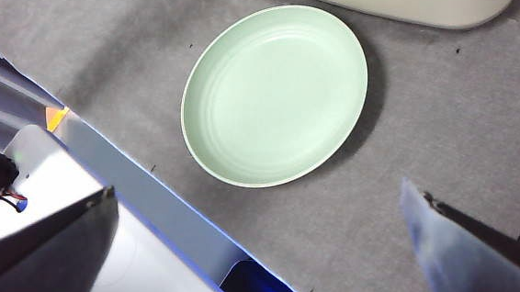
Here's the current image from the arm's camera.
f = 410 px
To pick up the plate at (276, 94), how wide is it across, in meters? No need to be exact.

About 0.20 m, judging by the image.

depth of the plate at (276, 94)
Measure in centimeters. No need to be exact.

Maybe 43 cm.

